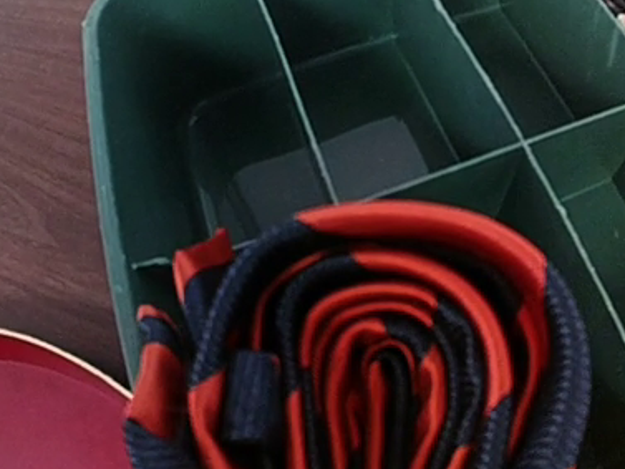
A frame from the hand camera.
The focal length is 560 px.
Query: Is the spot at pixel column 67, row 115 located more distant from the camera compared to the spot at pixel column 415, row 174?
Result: Yep
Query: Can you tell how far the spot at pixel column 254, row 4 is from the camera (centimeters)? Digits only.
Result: 23.2
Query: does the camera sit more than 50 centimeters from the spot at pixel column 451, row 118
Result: Nope
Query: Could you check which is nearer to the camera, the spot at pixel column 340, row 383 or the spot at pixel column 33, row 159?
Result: spot at pixel column 340, row 383
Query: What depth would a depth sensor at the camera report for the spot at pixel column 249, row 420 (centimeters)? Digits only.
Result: 6.6
